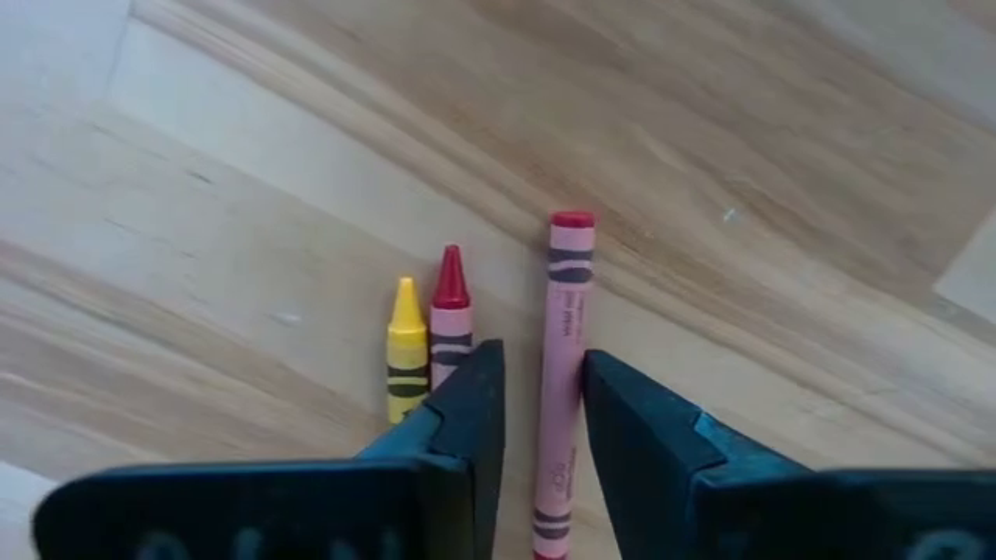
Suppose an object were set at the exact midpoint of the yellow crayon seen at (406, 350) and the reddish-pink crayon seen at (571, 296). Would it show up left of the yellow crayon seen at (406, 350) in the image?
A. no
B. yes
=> A
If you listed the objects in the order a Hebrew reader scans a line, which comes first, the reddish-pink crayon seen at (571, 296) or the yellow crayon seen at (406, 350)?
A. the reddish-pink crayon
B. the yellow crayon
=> A
